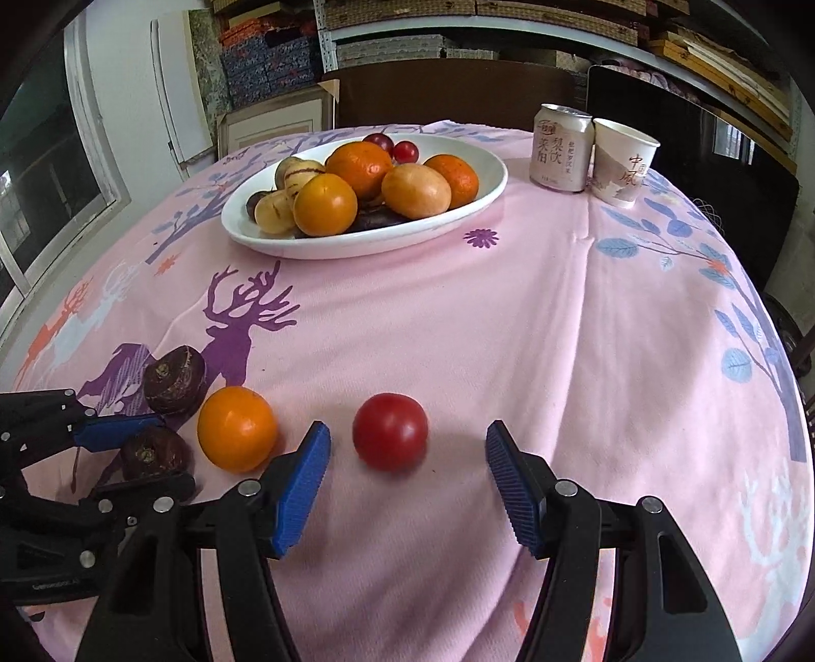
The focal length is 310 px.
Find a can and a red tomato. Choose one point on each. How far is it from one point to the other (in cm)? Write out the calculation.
Can: at (561, 150), depth ~ 23.5 cm
Red tomato: at (390, 431), depth ~ 10.9 cm
Offset in the image plane ~ 26.9 cm
Depth offset = 23.5 - 10.9 = 12.6 cm
Straight-line distance = sqrt(offset in the image plane**2 + depth offset**2) = sqrt(26.9**2 + 12.6**2) = 29.7 cm
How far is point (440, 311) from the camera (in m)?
0.172
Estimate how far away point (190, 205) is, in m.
0.345
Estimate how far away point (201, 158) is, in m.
1.041
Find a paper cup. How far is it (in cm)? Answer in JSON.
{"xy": [621, 163], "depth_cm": 21.0}
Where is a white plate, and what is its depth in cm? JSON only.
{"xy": [489, 196], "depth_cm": 19.0}
